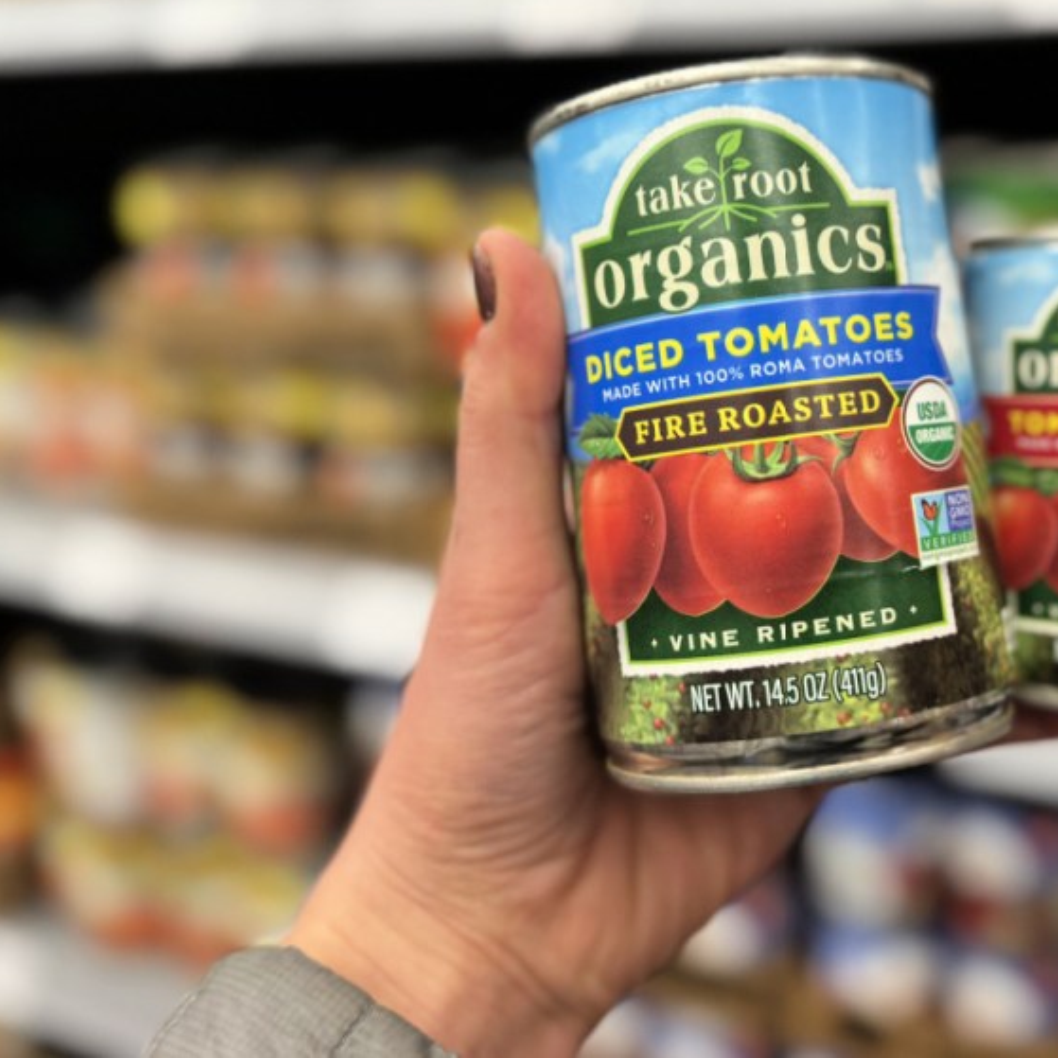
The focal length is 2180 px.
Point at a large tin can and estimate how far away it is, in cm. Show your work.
Position in the image: (773, 426)
Edge pixels: (727, 69), (812, 778)
Apparent span = √((812 − 727)² + (778 − 69)²) = 714 px
Actual span ≈ 12.3 cm
Distance from the camera = focal length × actual span / apparent span = 2180 × 12.3 / 714 = 37.6 cm
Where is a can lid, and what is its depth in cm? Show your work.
Position in the image: (725, 76)
Edge pixels: (529, 129), (918, 72)
Apparent span = √((918 − 529)² + (129 − 72)²) = 393 px
Actual span ≈ 6.8 cm
Distance from the camera = focal length × actual span / apparent span = 2180 × 6.8 / 393 = 37.7 cm
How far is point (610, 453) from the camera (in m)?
0.385
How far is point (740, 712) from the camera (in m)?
0.372
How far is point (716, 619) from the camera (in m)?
0.375
